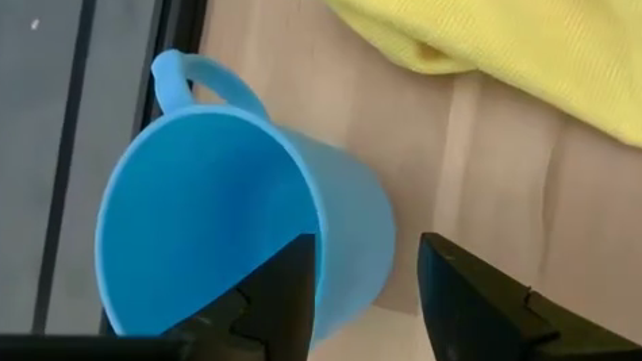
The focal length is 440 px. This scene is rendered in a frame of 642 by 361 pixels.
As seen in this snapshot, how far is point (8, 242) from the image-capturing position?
178.6 centimetres

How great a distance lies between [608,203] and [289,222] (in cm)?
13.3

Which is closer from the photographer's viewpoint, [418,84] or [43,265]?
[418,84]

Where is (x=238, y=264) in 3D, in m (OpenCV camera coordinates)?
(-0.037, 0.038, 0.198)

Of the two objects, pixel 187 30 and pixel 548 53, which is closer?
pixel 548 53

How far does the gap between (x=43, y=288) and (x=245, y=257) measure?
182.0 centimetres

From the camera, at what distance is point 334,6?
176 millimetres

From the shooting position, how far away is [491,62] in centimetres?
15.4

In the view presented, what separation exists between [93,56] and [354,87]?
1.721 metres

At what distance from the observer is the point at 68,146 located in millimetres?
1657

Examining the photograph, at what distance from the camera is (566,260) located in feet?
0.533

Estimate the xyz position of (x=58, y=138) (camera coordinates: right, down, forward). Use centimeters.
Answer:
(-100.9, -16.1, 169.0)

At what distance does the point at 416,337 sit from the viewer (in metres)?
0.183

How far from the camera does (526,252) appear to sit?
0.169 meters

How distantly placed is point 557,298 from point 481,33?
4.03 inches

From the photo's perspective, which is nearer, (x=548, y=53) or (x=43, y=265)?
(x=548, y=53)

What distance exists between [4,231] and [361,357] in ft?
6.809

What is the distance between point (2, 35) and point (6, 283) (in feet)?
3.415

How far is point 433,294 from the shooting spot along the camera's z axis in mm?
93

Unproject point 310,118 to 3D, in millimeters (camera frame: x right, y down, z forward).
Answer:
(-5, -30, 213)

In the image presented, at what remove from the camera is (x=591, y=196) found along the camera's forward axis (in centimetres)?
16.1

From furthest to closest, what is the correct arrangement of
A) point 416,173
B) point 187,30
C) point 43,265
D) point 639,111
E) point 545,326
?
1. point 43,265
2. point 187,30
3. point 416,173
4. point 639,111
5. point 545,326

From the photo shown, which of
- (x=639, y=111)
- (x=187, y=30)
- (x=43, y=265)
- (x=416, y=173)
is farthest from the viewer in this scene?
(x=43, y=265)
